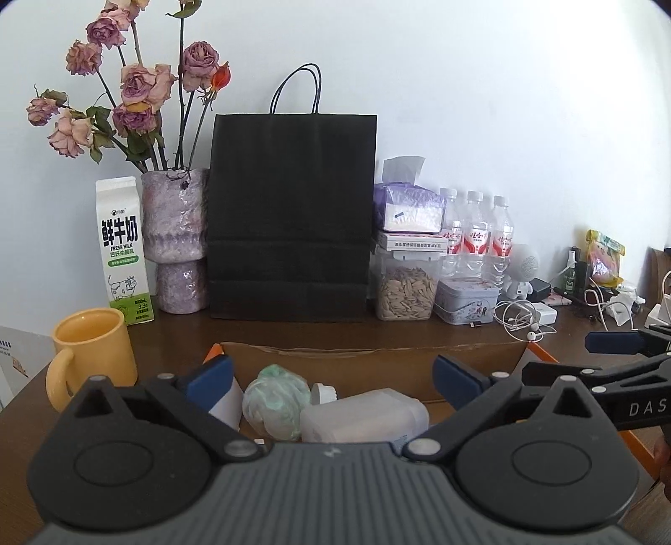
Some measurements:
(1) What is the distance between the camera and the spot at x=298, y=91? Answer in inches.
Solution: 19.2 in or so.
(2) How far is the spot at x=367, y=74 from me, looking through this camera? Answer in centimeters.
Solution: Approximately 49.6 cm.
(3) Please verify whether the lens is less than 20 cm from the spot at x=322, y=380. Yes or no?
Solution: No.
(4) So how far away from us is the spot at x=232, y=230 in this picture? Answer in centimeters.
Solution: Maybe 46.1 cm.
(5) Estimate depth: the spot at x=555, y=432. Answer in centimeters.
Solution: Depth: 5.3 cm.
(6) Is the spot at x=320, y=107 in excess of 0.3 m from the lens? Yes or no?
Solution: Yes.
